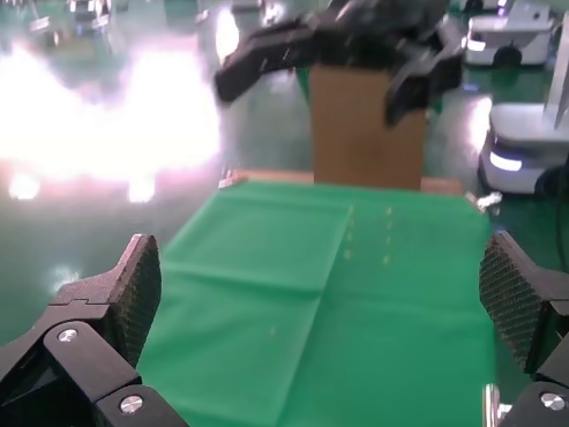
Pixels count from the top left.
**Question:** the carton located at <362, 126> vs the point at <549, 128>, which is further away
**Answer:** point at <549, 128>

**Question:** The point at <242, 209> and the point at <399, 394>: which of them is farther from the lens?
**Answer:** point at <242, 209>

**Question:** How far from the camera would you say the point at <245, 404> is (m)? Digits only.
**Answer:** 0.663

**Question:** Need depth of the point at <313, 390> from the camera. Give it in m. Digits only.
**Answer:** 0.681

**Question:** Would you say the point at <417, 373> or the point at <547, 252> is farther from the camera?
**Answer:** point at <547, 252>

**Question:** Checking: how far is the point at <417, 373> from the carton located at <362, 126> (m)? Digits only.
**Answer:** 1.160

